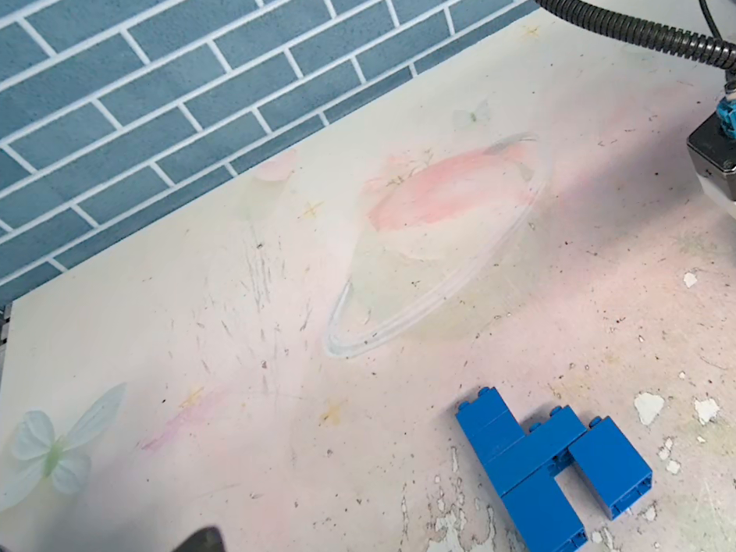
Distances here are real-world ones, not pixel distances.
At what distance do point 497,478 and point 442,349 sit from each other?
4.48 inches

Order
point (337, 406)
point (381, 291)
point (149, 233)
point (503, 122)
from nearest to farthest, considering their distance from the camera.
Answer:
point (337, 406) < point (381, 291) < point (503, 122) < point (149, 233)

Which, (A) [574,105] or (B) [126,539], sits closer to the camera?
(B) [126,539]

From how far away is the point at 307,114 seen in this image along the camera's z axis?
0.634 metres

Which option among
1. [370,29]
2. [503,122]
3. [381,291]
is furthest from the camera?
[370,29]

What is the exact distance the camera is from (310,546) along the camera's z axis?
37.5 cm

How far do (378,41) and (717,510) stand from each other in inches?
20.80

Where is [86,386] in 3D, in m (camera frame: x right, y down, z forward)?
(-0.240, 0.089, 0.547)

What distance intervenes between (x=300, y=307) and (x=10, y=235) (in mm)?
349

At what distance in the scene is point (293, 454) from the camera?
41.7cm

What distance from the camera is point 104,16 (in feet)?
1.725

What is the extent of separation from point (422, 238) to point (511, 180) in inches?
3.79

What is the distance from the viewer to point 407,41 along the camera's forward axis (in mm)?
603

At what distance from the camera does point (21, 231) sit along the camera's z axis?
0.647 m

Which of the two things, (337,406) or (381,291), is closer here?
(337,406)

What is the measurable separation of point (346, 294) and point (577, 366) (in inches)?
8.21

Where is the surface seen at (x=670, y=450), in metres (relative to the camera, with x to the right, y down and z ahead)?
(0.187, 0.102, 0.301)

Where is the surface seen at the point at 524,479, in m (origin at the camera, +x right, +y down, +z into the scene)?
(0.093, 0.112, 0.305)

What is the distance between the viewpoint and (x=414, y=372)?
0.408 meters

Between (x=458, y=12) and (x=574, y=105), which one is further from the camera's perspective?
(x=458, y=12)

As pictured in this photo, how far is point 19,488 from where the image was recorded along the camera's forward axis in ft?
1.689

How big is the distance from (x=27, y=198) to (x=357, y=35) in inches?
14.53

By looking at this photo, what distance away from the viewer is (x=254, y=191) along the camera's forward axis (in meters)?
0.605
